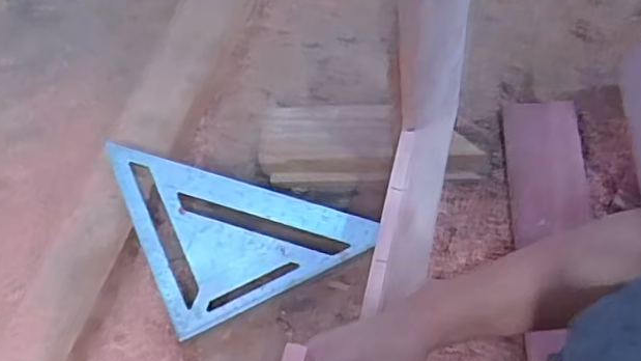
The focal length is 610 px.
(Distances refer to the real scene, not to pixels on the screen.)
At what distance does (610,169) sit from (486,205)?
16.0 cm

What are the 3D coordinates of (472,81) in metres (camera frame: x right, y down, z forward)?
(0.215, -0.139, 0.860)

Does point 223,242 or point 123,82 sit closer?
point 223,242

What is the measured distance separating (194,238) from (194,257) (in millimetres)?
26

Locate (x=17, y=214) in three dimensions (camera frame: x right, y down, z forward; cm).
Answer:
(-42.9, 4.9, 90.7)

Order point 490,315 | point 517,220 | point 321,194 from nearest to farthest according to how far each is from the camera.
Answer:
point 490,315
point 517,220
point 321,194

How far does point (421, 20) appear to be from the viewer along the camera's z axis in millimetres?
515

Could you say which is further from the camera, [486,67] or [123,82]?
[123,82]

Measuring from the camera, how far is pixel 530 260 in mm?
453

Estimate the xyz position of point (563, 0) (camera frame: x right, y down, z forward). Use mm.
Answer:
(365, -269, 908)

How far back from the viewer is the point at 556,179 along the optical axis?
2.491 ft

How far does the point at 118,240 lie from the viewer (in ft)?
2.569

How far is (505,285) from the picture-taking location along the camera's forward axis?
44.7 cm

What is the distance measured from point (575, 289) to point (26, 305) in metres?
0.674

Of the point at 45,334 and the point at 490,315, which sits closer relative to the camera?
the point at 490,315

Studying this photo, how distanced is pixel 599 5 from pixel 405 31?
0.522 meters

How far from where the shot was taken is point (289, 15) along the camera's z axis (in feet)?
3.270

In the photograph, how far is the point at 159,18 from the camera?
3.424 feet

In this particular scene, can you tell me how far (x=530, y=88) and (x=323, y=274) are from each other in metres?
0.386

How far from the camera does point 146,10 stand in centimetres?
106.8

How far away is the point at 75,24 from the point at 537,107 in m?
0.772

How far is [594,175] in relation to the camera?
0.748 meters

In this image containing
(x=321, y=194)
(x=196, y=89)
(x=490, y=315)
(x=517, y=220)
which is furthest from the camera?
(x=196, y=89)
